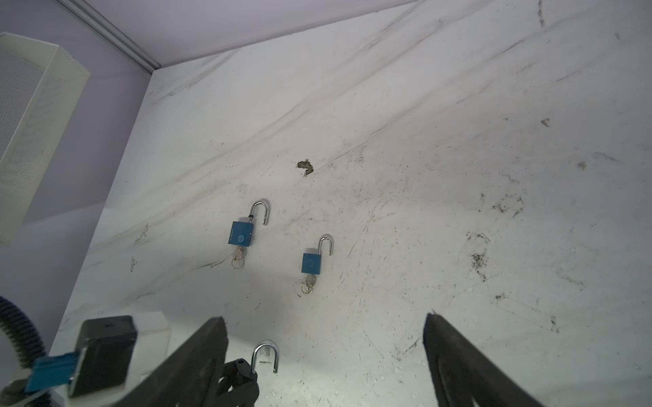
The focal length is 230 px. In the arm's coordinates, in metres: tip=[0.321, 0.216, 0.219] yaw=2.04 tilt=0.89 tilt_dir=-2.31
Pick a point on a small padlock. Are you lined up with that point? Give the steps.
Small padlock: pixel (311, 266)
Where the gripper would land, going straight down: (388, 300)
Error right in the picture ≈ -0.095 m
Error up in the picture ≈ 0.038 m
Picture right, in the arm's axes = (cos(yaw), sin(yaw)) = (cos(2.04), sin(2.04)) = (-0.452, 0.892)
Picture up, in the arm's axes = (-sin(yaw), cos(yaw)) = (-0.892, -0.452)
Move = error right × picture right + error up × picture up = -0.095 × (-0.452, 0.892) + 0.038 × (-0.892, -0.452) = (0.009, -0.102) m
New position = tip + move = (0.321, 0.216) + (0.009, -0.102) = (0.330, 0.114) m
Distance to move = √(0.009² + (-0.102)²) = 0.102 m
Lined up (within 0.02 m)? 0.102 ≥ 0.02, so no
